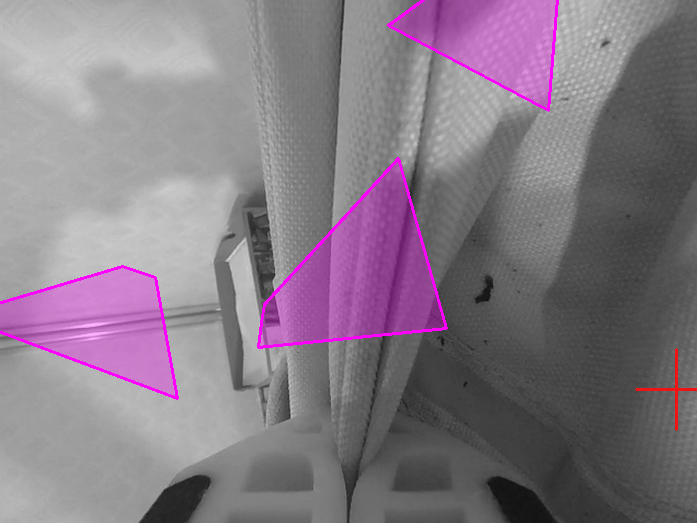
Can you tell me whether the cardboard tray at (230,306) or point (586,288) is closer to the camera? Point (586,288)
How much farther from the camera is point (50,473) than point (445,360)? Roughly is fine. Approx. 22 inches
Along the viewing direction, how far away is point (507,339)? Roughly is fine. Approx. 4 inches
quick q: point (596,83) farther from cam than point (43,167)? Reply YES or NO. NO
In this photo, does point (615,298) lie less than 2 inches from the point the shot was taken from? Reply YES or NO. NO
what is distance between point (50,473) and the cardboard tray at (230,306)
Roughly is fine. Approx. 15 inches
